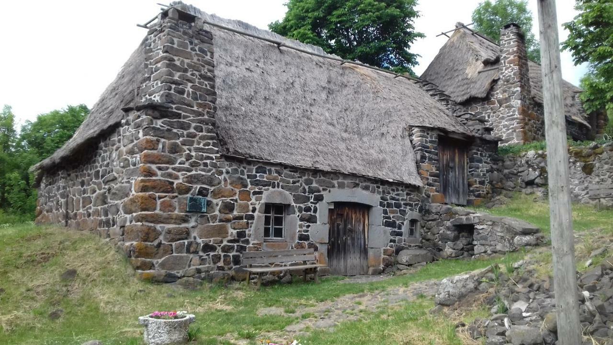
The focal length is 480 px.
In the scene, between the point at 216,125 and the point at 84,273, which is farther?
the point at 216,125

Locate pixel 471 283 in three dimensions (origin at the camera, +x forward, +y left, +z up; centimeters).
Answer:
(690, -237, -159)

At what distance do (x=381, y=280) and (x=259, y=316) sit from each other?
4704 mm

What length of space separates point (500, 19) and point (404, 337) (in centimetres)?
3174

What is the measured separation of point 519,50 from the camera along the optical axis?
58.1 feet

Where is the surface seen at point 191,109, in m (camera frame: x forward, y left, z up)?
(9.49, 2.26, 1.25)

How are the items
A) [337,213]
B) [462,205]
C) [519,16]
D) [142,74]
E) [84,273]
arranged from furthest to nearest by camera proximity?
[519,16] > [462,205] > [337,213] > [142,74] > [84,273]

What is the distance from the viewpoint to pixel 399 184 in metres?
13.5

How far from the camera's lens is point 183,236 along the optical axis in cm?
910

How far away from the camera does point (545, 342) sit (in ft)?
16.8

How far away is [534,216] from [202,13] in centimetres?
1138

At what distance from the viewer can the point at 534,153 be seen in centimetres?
1644

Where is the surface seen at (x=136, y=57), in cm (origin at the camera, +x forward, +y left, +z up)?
(1295, 457, 310)

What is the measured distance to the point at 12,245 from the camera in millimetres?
9086

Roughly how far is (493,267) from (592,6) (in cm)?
993

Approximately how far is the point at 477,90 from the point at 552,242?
1448 cm

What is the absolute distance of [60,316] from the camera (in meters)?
7.29

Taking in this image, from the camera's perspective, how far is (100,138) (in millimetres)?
10555

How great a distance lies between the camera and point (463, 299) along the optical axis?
267 inches

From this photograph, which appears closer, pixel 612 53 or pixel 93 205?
pixel 93 205

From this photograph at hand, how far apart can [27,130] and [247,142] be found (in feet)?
68.9

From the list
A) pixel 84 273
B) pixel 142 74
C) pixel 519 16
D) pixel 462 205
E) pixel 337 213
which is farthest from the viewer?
pixel 519 16

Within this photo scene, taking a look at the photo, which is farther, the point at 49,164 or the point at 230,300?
the point at 49,164
